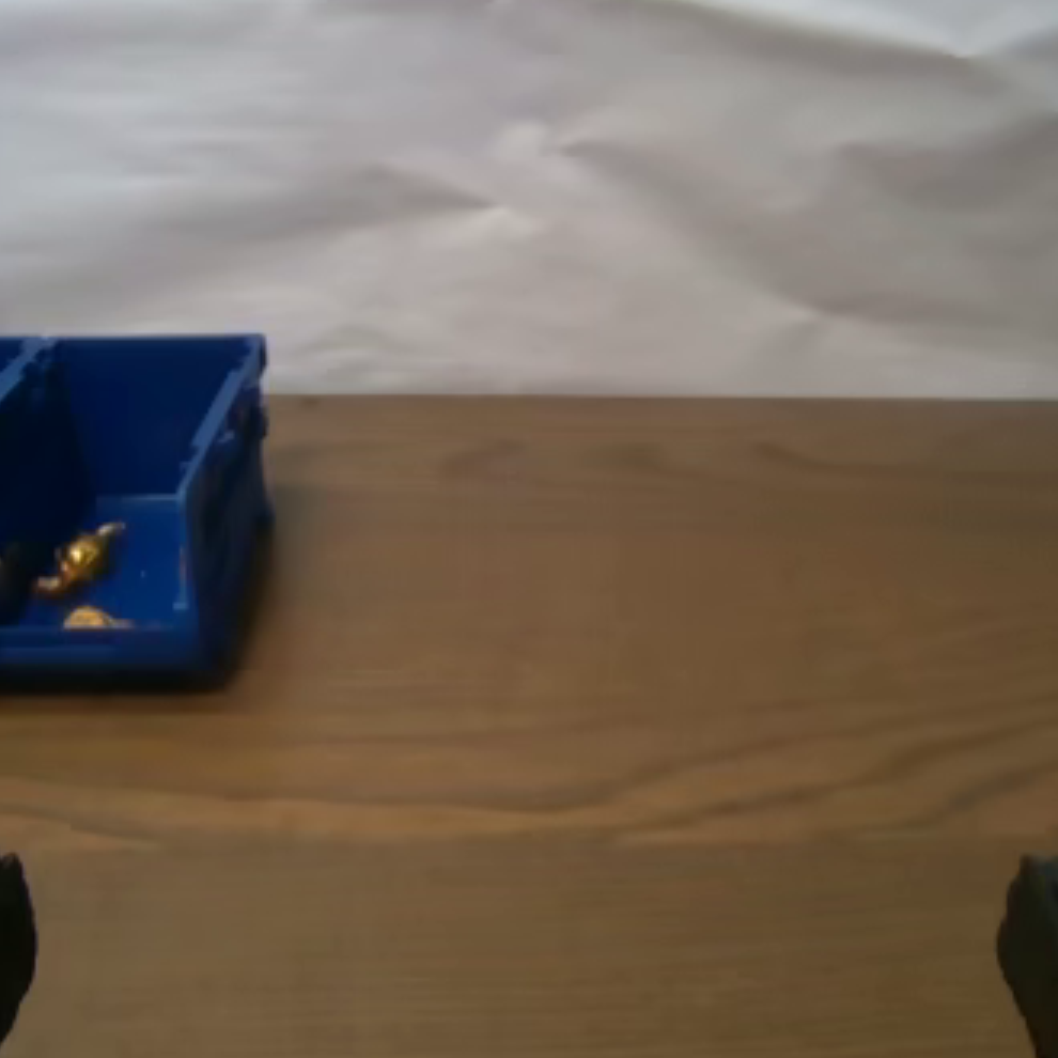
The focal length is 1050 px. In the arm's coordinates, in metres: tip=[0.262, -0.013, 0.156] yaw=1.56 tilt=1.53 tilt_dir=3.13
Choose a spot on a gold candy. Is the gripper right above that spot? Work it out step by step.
Gold candy: pixel (88, 556)
Going straight down, the gripper lands: below the image
Error right in the image ≈ -0.188 m
Error up in the image ≈ 0.300 m
Image right, in the arm's axes = (cos(yaw), sin(yaw)) = (cos(1.56), sin(1.56)) = (0.011, 1.000)
Image up, in the arm's axes = (-sin(yaw), cos(yaw)) = (-1.000, 0.011)
Move = error right × image right + error up × image up = -0.188 × (0.011, 1.000) + 0.300 × (-1.000, 0.011) = (-0.302, -0.185) m
Target = tip + move = (0.262, -0.013) + (-0.302, -0.185) = (-0.040, -0.198) m
Distance to move = √((-0.302)² + (-0.185)²) = 0.354 m
Lined up (within 0.02 m)? 0.354 ≥ 0.02, so no
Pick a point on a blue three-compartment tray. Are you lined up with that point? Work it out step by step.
Blue three-compartment tray: pixel (52, 434)
Going straight down, the gripper lands: below the image
Error right in the image ≈ -0.208 m
Error up in the image ≈ 0.333 m
Image right, in the arm's axes = (cos(yaw), sin(yaw)) = (cos(1.56), sin(1.56)) = (0.011, 1.000)
Image up, in the arm's axes = (-sin(yaw), cos(yaw)) = (-1.000, 0.011)
Move = error right × image right + error up × image up = -0.208 × (0.011, 1.000) + 0.333 × (-1.000, 0.011) = (-0.335, -0.204) m
Target = tip + move = (0.262, -0.013) + (-0.335, -0.204) = (-0.073, -0.217) m
Distance to move = √((-0.335)² + (-0.204)²) = 0.392 m
Lined up (within 0.02 m)? 0.392 ≥ 0.02, so no
